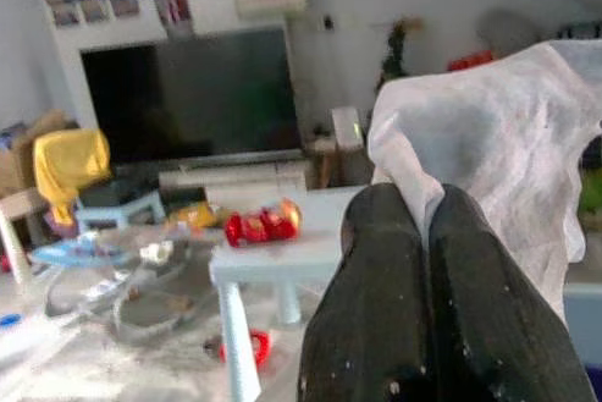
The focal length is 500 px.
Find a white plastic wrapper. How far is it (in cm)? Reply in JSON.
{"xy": [502, 130], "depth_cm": 12.2}
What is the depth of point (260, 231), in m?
1.190
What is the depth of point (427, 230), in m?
0.079
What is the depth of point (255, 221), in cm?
119.3
